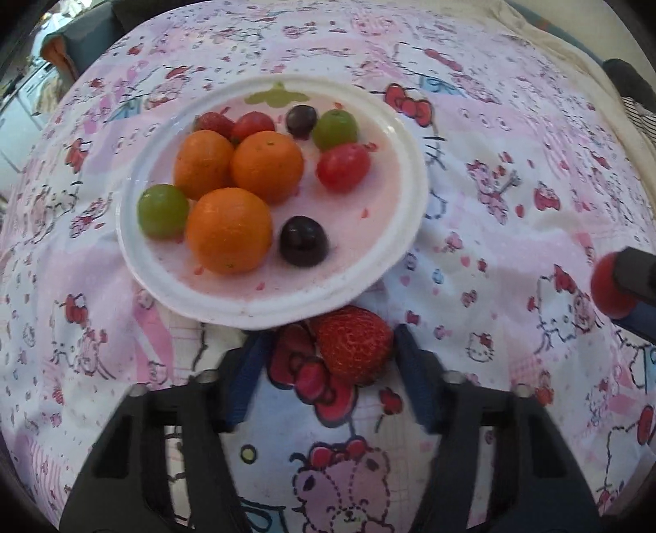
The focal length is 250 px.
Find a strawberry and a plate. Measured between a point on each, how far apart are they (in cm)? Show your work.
Strawberry: at (355, 347), depth ≈ 9.6 cm
Plate: at (414, 181), depth ≈ 13.5 cm
Gap in the image plane ≈ 9.0 cm
Depth gap = 13.5 - 9.6 = 3.9 cm
Straight-line distance = √(gap in the image plane² + depth gap²) = √(9.0² + 3.9²) = 9.8 cm
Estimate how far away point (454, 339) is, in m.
0.116
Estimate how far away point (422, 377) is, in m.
0.077
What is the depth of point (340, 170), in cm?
14.0
